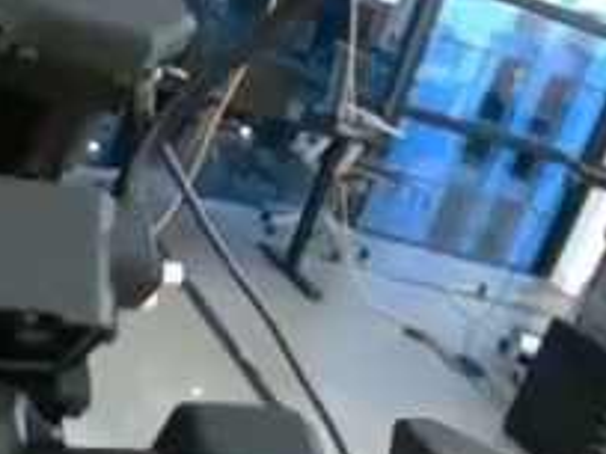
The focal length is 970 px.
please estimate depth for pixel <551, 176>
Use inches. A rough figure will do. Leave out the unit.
228
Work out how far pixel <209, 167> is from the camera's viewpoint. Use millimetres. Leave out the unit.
4889
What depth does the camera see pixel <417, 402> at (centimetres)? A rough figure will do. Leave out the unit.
369
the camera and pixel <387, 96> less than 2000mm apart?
no
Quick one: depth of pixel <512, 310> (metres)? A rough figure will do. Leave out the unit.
5.18
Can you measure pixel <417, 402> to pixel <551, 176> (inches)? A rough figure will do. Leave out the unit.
98
